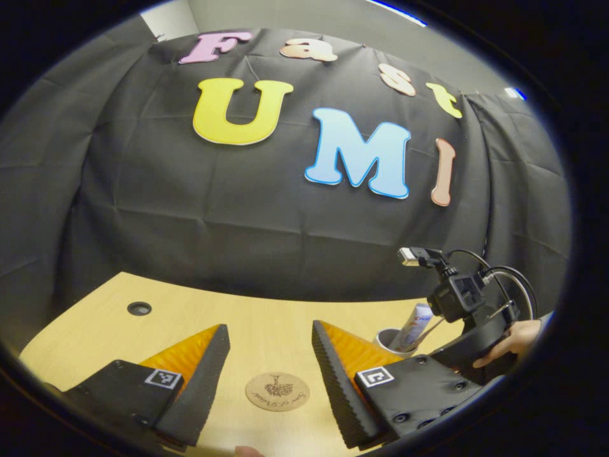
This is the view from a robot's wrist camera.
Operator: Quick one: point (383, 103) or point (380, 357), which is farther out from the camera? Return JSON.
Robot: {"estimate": "point (383, 103)"}
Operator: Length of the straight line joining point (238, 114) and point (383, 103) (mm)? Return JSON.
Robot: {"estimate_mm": 623}
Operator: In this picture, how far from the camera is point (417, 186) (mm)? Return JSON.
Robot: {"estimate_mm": 764}
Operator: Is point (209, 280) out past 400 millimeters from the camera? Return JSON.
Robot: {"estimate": true}
